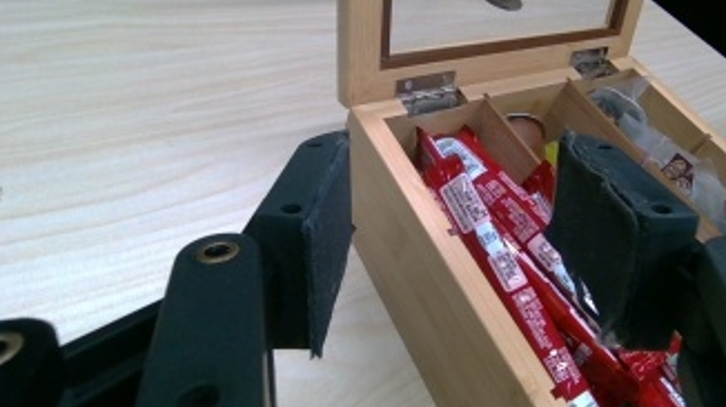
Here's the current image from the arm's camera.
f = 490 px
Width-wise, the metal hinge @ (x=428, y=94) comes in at 2.1 centimetres.
